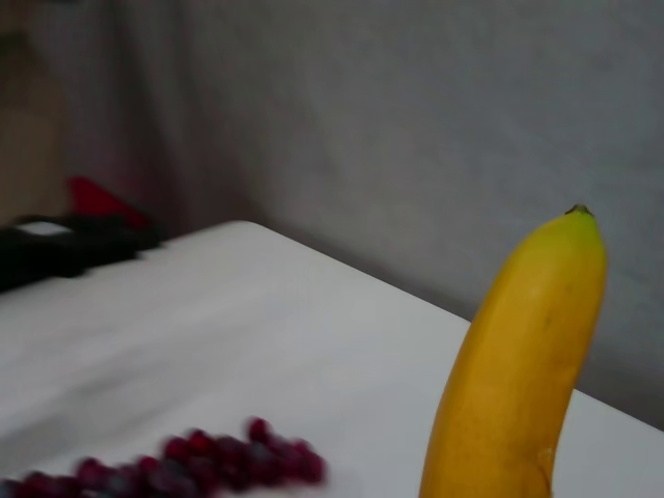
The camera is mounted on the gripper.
- How far into the scene is the spot at 271,394, counting from the camera (inches)? Round it. Tell me briefly.
- Close to 21 in.
- the spot at 245,165 vs the spot at 321,399, which is further away
Answer in a sentence.
- The spot at 245,165 is farther.
- Camera distance of the spot at 61,473 (inches)? Round it. Tell me briefly.
- Looks like 18 in.
- If you measured straight from the spot at 271,394 to the spot at 122,36 with a ruler, what would you get (inches)? Round it. Tell me briefly.
- Around 32 in.
- Determine whether the spot at 317,192 is positioned farther from the camera than the spot at 475,109. (yes/no)
- yes
